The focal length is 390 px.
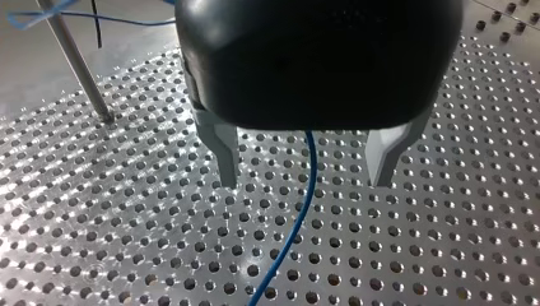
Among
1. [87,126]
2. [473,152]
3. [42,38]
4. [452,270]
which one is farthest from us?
[42,38]

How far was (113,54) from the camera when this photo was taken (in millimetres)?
441

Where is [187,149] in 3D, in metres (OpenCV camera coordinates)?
(-0.077, -0.014, 0.346)

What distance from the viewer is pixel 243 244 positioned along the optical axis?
11.27 inches

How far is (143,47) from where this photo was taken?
1.461 feet

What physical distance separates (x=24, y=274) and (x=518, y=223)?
0.363 meters

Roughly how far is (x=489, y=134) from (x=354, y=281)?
186mm

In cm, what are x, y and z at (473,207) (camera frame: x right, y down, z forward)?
(15.2, 3.2, 29.8)

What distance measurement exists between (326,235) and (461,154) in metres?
0.140

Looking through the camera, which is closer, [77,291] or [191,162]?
[77,291]

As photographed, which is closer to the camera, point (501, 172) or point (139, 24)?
point (501, 172)

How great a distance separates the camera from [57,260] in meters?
0.285

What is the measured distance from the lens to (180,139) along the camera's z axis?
354mm

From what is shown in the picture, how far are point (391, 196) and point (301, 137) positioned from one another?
95 mm

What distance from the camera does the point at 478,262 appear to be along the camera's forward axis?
0.270 m

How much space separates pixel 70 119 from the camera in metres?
0.377

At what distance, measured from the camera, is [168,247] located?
28.7cm
